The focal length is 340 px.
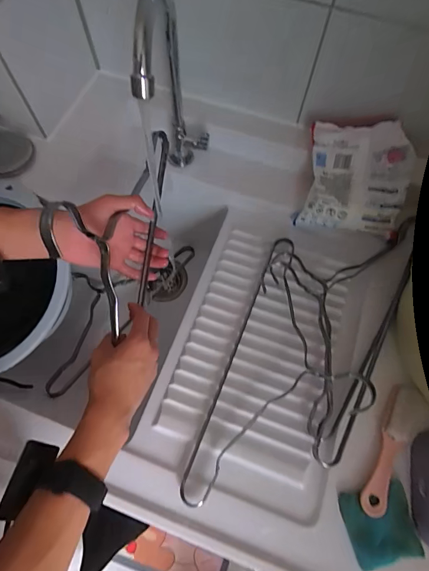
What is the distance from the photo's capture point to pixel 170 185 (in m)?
0.616

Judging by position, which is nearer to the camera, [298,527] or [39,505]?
[39,505]

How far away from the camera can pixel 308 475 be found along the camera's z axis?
0.435 meters

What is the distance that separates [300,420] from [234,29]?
0.560m

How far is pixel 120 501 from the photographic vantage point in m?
0.412

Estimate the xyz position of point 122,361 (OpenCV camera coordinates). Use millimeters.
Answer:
(-105, 86, 386)

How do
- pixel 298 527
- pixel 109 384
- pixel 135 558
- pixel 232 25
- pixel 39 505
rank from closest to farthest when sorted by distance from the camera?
1. pixel 39 505
2. pixel 109 384
3. pixel 298 527
4. pixel 232 25
5. pixel 135 558

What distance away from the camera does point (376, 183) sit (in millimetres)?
516

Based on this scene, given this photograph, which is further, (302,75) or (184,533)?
(302,75)

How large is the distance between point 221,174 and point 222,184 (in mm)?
17

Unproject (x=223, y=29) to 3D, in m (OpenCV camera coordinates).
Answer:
(0.013, -0.368, 0.487)

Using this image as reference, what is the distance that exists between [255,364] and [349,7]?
18.58 inches

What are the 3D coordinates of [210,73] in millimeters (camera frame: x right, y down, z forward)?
(-8, -365, 583)

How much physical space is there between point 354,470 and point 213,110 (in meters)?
0.585

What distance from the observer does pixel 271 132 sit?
0.586 meters

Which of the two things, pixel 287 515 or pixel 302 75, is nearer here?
pixel 287 515

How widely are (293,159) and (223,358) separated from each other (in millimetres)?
362

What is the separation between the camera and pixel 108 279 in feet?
1.358

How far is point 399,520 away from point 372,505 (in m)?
0.036

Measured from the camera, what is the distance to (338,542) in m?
0.400

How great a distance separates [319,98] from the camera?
537mm

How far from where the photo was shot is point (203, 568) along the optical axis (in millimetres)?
1068

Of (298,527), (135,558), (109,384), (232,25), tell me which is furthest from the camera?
(135,558)
